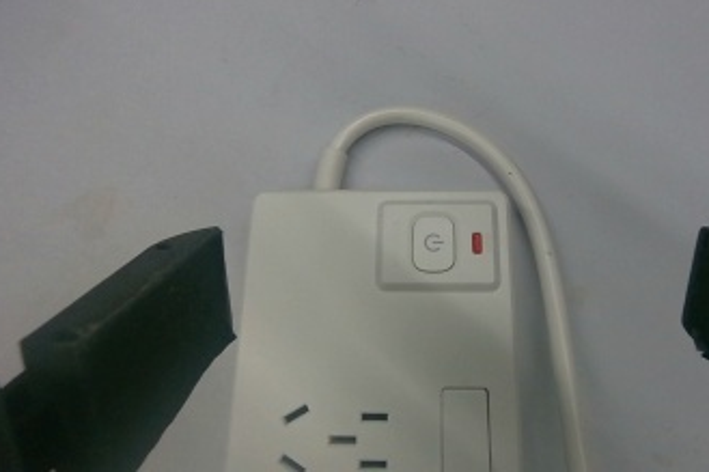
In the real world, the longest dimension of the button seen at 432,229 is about 18 millimeters.
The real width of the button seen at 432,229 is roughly 12 millimeters.
